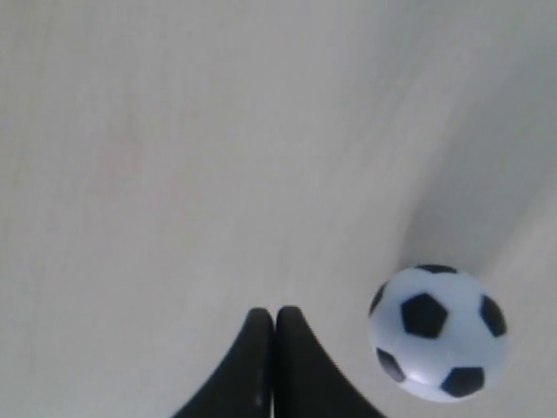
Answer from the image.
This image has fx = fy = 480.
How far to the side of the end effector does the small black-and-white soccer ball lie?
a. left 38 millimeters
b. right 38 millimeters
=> b. right 38 millimeters
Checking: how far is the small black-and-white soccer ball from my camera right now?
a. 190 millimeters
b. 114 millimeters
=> b. 114 millimeters
